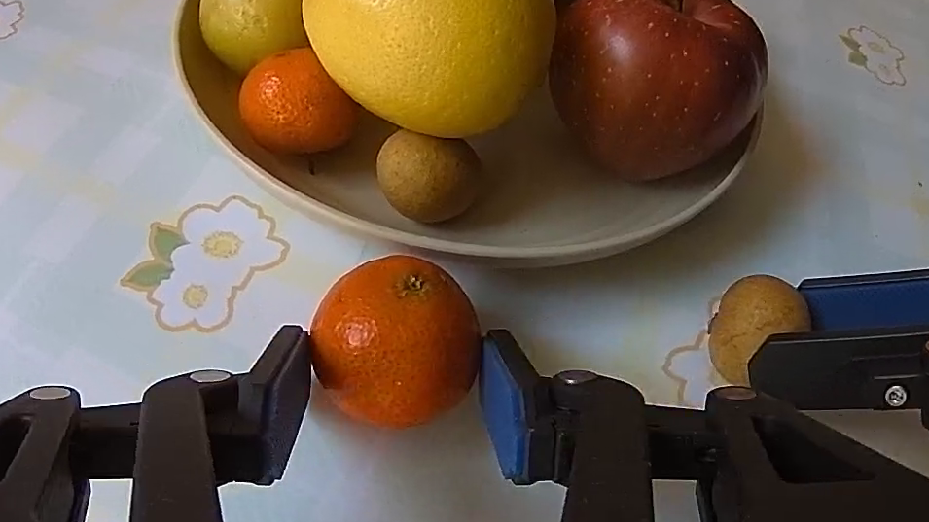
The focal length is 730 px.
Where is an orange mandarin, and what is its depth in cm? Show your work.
Pixel: (394, 342)
Edges: (351, 270), (440, 415)
Span in the image = √((440 − 351)² + (415 − 270)²) = 170 px
Physical span ≈ 3.5 cm
Depth = focal length × physical span ÷ span in the image = 730 × 3.5 ÷ 170 = 15.0 cm
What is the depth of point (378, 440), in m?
0.161
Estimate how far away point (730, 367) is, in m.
0.165
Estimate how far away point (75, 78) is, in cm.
24.3
